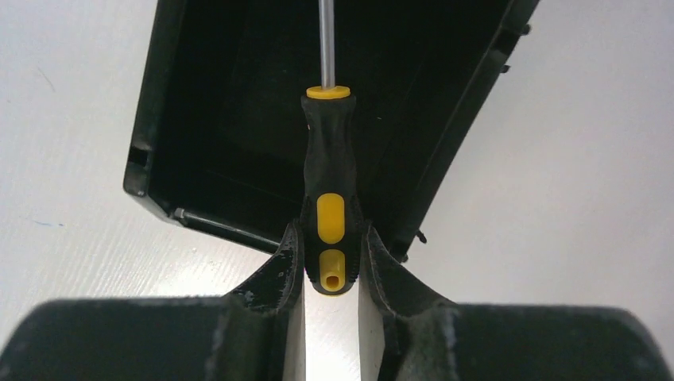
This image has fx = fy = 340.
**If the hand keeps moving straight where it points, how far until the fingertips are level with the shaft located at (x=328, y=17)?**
3.1 centimeters along the approach axis.

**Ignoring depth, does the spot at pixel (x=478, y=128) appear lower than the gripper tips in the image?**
No.

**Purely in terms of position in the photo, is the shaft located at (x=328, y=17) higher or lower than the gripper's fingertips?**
The shaft located at (x=328, y=17) is higher in the photo.

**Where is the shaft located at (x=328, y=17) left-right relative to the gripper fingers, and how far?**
That's 0.2 centimeters left.

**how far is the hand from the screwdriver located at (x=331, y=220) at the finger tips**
About 2.8 centimeters.

